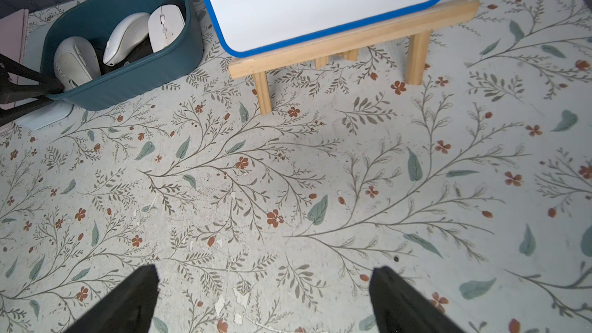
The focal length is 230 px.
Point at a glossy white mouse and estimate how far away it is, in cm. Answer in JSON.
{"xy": [76, 69], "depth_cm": 33.3}
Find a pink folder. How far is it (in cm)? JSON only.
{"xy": [1, 35], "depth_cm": 50.2}
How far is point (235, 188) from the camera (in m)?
0.28
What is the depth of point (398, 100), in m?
0.27
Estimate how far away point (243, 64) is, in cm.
22.9
